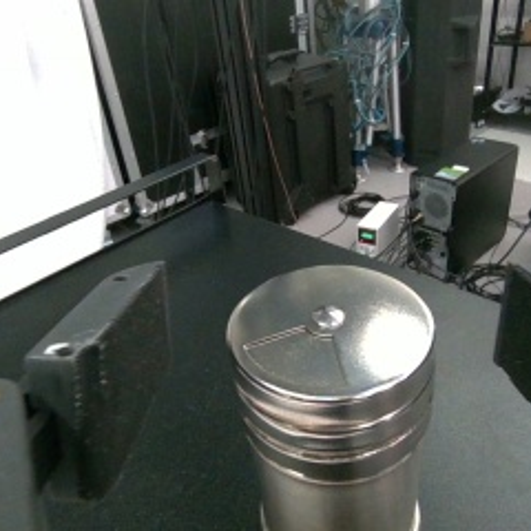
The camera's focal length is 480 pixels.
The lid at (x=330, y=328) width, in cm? Approx. 3.7 cm.
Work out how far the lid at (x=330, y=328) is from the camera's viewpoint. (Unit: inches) Approx. 3.7 in.
